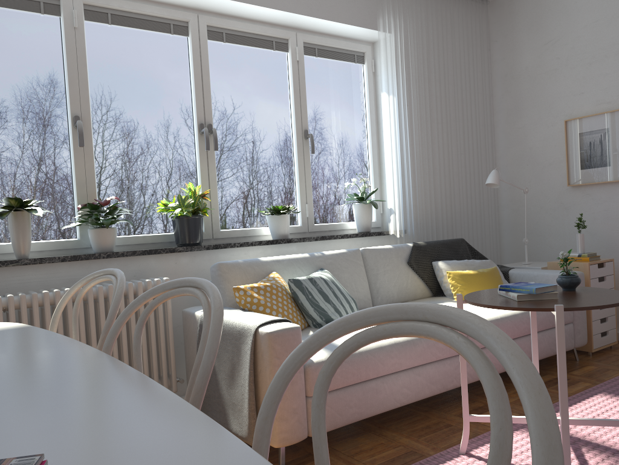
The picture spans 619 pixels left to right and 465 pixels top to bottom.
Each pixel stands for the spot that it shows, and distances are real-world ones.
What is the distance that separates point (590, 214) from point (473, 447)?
2.62m

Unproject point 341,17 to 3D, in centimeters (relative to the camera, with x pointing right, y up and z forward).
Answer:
(23, 161, 385)

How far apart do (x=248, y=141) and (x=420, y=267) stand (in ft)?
4.84

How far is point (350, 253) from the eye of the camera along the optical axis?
3460 millimetres

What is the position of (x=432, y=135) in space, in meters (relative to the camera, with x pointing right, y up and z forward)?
(0.98, 0.84, 4.25)

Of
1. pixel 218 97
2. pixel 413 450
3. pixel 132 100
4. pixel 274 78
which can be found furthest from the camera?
pixel 274 78

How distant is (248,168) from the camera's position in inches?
146

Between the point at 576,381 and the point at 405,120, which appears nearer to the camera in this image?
the point at 576,381

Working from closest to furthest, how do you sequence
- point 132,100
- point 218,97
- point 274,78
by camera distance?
point 132,100
point 218,97
point 274,78

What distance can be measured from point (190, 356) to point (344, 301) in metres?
0.89

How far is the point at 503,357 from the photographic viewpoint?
463 mm

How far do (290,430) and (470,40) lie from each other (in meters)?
3.69

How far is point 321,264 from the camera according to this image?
10.8ft

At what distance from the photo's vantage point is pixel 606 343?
3.76 m

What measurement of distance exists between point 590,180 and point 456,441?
2.65 meters

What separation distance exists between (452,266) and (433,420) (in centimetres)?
131

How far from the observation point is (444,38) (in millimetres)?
4355

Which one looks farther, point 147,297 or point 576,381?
point 576,381

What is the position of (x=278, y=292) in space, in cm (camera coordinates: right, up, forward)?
(-16, -26, 279)

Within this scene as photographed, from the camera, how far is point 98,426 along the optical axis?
0.69 meters

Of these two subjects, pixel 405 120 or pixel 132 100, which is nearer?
pixel 132 100

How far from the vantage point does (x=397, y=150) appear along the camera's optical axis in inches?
159

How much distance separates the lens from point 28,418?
0.74 meters
